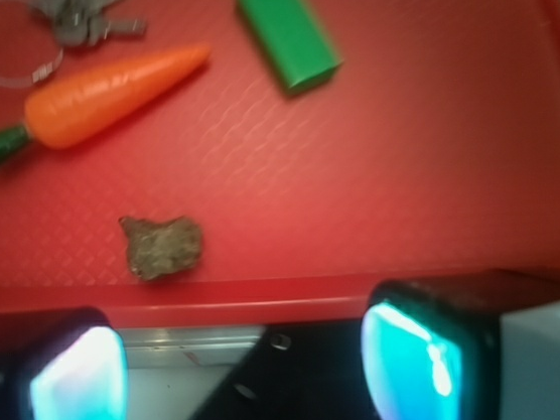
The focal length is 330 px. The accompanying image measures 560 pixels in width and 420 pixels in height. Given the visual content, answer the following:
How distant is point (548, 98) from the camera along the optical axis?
199 millimetres

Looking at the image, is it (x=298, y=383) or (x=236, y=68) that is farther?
(x=236, y=68)

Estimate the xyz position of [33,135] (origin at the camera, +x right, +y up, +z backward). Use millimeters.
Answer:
(-118, 36, -145)

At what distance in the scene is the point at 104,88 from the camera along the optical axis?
147mm

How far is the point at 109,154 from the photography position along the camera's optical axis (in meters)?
0.165

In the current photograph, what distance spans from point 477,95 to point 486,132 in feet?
0.073

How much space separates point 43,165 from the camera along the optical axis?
0.160 metres

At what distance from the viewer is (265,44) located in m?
0.169

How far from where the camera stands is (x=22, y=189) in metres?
0.158

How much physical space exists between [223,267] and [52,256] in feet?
0.289

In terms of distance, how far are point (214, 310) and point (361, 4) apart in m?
0.186

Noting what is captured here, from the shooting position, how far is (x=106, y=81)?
0.484ft

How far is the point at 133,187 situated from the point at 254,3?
0.374ft

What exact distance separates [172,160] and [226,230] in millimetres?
46

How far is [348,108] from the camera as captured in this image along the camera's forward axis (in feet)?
0.598

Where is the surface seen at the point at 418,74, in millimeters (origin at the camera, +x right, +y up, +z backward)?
(78, 76, -189)

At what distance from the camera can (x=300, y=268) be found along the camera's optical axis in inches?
6.74

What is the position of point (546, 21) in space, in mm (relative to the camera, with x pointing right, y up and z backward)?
(174, 122, -205)

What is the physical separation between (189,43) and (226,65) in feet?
0.078

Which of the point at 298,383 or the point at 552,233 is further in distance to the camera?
the point at 552,233
